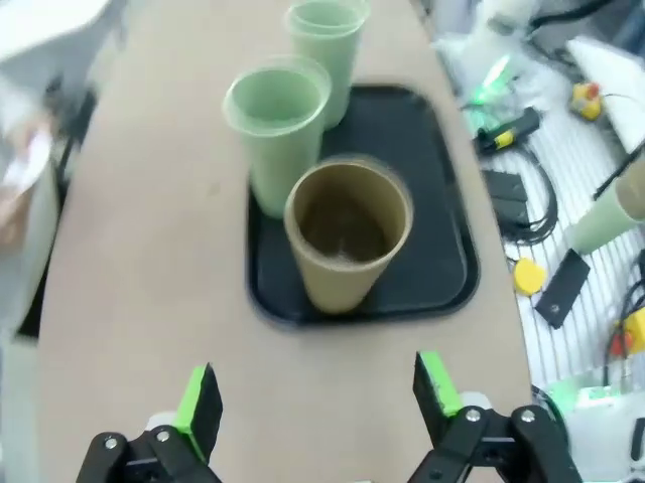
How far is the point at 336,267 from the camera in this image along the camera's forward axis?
0.232 metres

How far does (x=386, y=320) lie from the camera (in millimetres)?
372

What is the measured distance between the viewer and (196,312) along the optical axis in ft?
1.240

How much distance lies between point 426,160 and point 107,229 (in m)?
0.429

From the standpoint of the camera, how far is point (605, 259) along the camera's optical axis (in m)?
0.570

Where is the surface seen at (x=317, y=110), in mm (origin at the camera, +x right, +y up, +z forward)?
(-3, 113, 288)

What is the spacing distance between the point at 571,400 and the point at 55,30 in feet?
4.609

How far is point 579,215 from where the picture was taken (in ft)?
2.005

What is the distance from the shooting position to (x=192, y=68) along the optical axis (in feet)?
1.750

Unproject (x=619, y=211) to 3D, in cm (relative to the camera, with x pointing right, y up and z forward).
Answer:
(47.2, 5.6, 44.1)

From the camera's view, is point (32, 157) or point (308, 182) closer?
point (308, 182)

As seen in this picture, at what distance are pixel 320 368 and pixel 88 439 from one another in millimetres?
282

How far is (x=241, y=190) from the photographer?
44.0 centimetres

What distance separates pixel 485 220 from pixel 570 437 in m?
0.364

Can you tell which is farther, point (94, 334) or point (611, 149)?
point (611, 149)

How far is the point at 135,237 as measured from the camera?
1.354 ft

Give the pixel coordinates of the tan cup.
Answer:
(347, 236)
